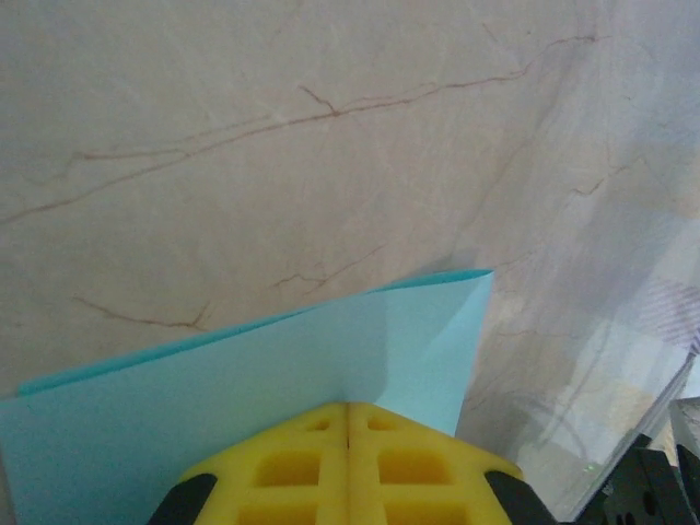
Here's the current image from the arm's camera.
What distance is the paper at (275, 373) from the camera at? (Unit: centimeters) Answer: Approximately 7.6 cm.
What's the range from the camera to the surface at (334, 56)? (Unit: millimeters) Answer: Its depth is about 66 mm.
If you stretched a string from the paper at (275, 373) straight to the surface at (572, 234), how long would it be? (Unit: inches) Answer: Best guess: 4.9 in.
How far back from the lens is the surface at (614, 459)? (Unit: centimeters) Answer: Approximately 37.0 cm.
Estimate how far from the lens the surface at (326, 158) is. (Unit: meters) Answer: 0.071 m, roughly.
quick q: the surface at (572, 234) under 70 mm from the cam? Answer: nope
